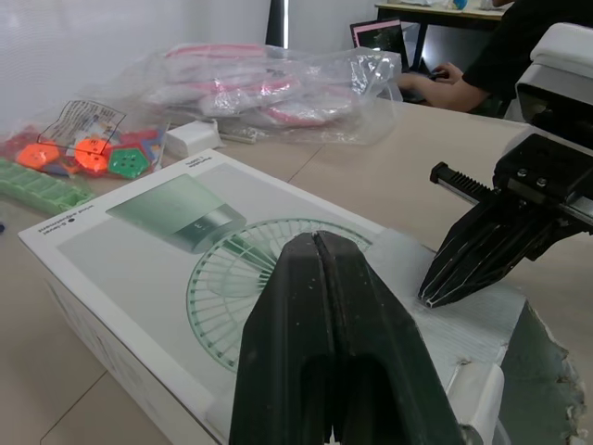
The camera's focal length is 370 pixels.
Of point (375,235) and point (487,321), the more remote from the camera is point (375,235).
The depth at point (336,120) is 49.0cm.
The Euclidean distance from point (375,235) to point (487,321) measures 7.5cm.
